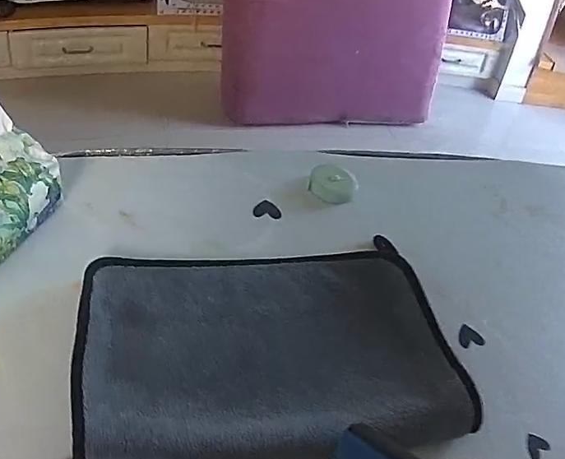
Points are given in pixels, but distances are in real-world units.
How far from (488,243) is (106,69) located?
1.72 metres

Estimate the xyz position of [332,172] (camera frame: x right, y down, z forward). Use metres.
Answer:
(0.052, -0.058, 0.623)

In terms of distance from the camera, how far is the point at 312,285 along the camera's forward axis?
51.1 cm

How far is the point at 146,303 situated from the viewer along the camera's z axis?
1.508 ft

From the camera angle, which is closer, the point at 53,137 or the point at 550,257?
the point at 550,257

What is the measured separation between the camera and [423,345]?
474 millimetres

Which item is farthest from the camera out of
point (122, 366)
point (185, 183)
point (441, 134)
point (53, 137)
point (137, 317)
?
point (441, 134)

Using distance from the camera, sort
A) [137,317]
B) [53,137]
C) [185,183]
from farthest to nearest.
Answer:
[53,137], [185,183], [137,317]

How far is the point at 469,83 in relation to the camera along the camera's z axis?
2.46 metres

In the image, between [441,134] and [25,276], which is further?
[441,134]

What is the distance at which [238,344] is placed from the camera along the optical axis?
45.2 centimetres

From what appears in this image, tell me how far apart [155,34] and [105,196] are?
5.156 ft

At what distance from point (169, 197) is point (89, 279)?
143 millimetres

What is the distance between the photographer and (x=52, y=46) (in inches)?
75.09

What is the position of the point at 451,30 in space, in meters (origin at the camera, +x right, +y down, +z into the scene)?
(0.680, -0.772, 2.248)

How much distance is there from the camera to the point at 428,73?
2043 mm

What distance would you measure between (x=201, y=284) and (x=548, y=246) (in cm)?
38.9

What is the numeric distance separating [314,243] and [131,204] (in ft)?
0.57

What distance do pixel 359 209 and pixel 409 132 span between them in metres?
1.59

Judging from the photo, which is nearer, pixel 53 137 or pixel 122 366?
pixel 122 366

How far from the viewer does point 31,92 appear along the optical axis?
75.28 inches

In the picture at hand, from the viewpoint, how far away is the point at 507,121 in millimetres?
2351

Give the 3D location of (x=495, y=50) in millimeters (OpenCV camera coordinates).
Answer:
(900, -734, 2354)
